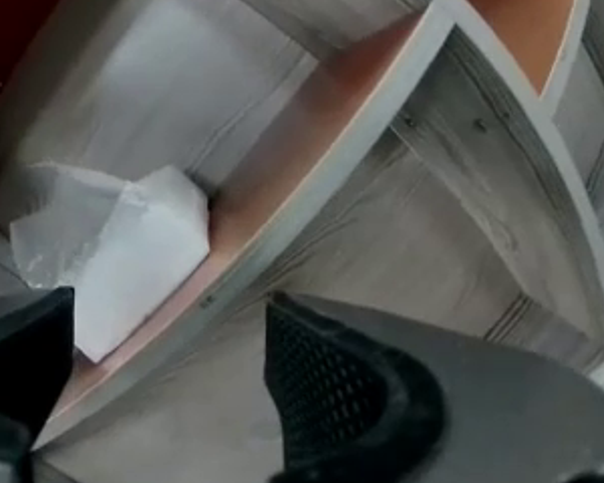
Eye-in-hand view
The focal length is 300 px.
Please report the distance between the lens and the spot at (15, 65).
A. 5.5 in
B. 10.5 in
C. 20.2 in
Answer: A
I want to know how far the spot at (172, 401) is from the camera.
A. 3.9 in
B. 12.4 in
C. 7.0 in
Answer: B
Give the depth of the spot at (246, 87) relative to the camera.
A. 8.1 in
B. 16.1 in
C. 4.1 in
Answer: A
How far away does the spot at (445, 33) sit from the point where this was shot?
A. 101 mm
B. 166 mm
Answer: A
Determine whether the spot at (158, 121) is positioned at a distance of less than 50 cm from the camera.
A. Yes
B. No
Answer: A
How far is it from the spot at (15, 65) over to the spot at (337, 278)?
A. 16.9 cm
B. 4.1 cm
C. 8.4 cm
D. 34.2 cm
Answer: D
